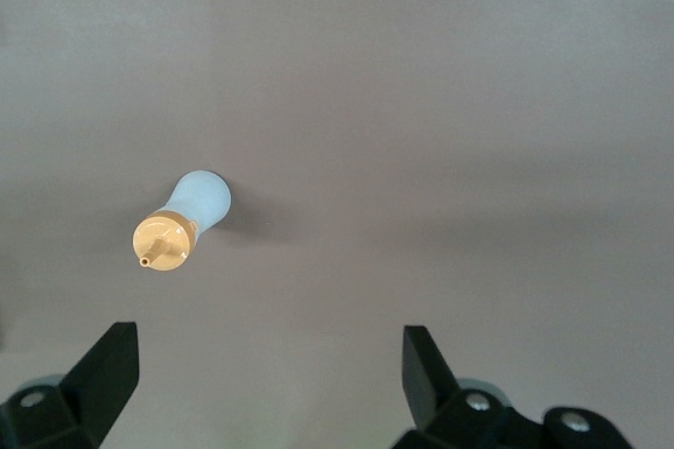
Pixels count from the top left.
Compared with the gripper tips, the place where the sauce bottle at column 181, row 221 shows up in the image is higher.
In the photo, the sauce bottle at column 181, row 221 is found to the left of the gripper.
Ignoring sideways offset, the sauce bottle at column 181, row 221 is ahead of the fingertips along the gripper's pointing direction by 25.5 centimeters.
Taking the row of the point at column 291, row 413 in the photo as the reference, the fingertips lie above it.
